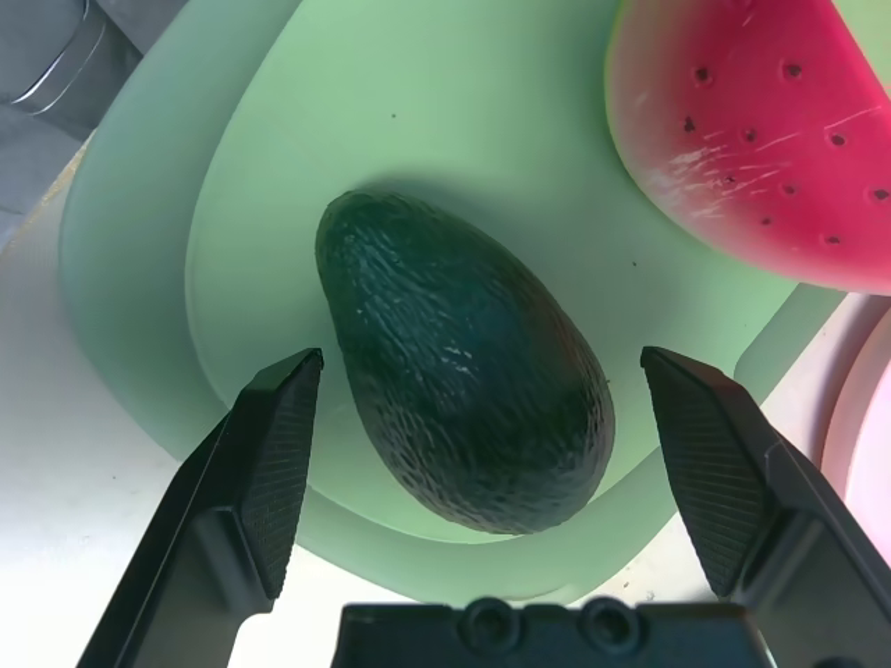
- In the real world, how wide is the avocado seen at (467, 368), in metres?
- 0.052 m.
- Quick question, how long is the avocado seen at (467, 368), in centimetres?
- 9.4 cm.
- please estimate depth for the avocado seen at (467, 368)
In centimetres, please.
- 11.0 cm.
